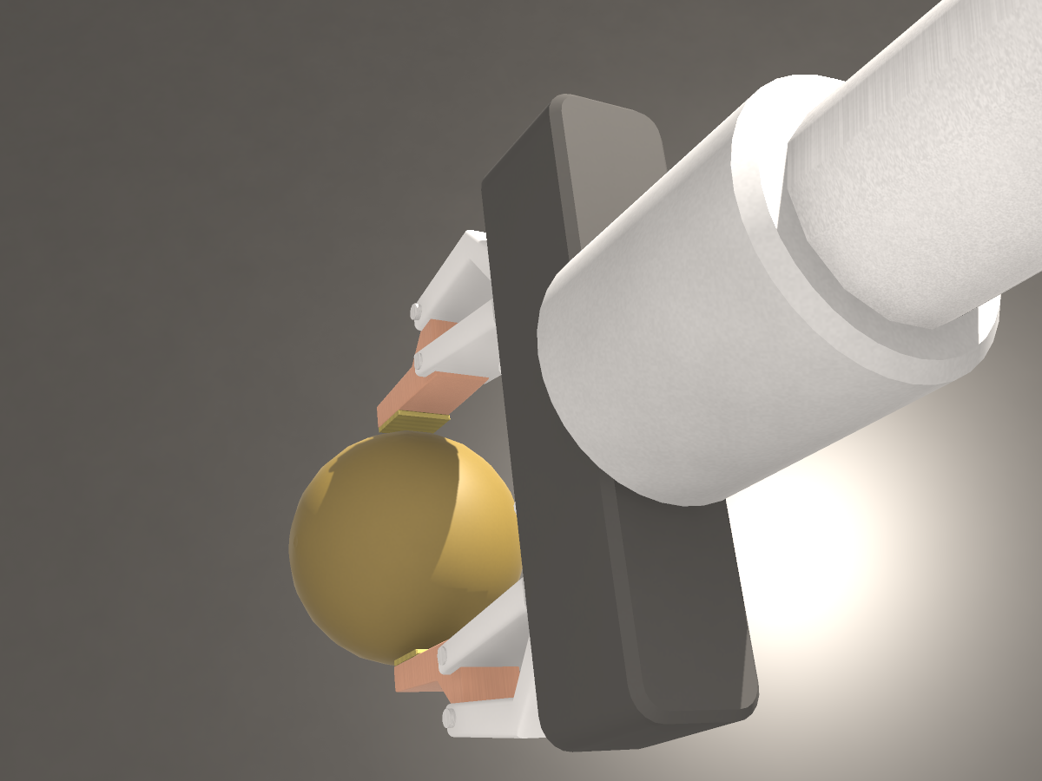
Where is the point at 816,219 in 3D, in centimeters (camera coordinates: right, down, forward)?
(4.5, -2.6, 18.9)

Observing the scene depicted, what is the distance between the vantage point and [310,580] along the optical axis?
1.090ft

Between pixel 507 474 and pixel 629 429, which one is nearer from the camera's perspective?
pixel 629 429

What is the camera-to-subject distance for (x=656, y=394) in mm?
216

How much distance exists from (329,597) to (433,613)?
0.093ft

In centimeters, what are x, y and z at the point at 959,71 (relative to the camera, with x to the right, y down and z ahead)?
(5.9, -4.3, 16.6)

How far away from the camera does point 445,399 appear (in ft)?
1.138

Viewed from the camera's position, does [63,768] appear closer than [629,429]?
No

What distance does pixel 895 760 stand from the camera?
1.371 metres

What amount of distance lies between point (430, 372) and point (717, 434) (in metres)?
0.131

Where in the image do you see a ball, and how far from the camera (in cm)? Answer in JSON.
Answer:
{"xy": [402, 543], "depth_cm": 32.2}

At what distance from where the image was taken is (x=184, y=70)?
1.927 metres

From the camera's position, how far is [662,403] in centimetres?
21.6

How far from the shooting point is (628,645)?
229 mm

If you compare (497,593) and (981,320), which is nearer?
(981,320)

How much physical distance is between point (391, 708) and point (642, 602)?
1.228 meters

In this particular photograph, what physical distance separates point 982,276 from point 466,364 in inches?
6.58

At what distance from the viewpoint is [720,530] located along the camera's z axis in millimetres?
249
